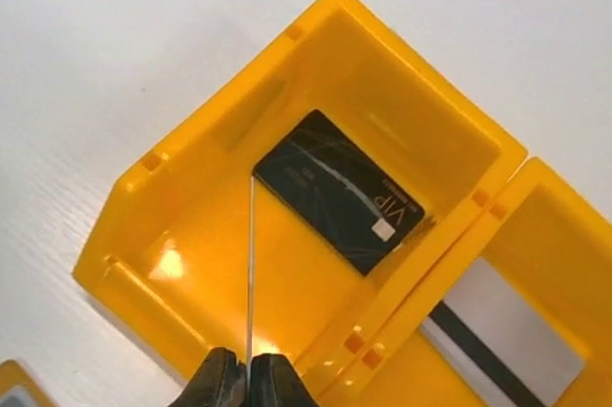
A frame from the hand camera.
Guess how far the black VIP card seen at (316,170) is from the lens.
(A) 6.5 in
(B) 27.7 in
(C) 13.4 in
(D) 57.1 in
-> (C) 13.4 in
